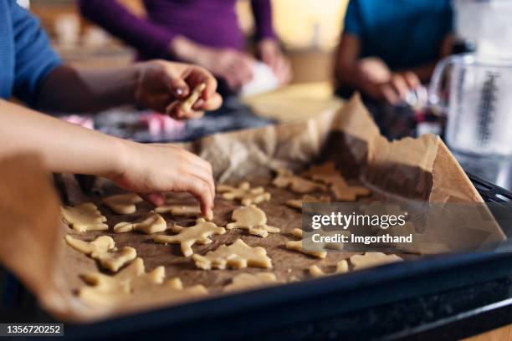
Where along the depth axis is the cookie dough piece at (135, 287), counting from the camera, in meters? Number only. 0.562
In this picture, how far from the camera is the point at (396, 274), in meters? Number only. 0.501
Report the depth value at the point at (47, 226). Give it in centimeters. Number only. 47.4
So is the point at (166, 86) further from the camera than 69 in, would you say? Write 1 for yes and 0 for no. 0
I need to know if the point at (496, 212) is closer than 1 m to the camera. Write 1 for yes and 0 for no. 1
